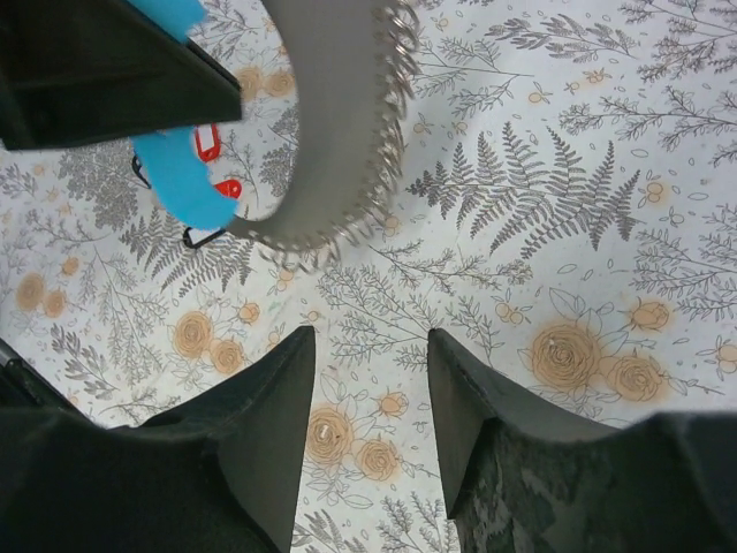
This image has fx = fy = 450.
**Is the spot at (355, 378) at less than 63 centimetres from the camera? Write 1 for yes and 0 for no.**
1

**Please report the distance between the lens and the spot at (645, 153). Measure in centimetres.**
29.6 centimetres

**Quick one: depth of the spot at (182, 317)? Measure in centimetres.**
38.5 centimetres

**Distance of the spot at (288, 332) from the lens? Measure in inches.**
13.8 inches

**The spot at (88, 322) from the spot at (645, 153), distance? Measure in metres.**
0.481 metres

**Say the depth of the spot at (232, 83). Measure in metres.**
0.185 metres

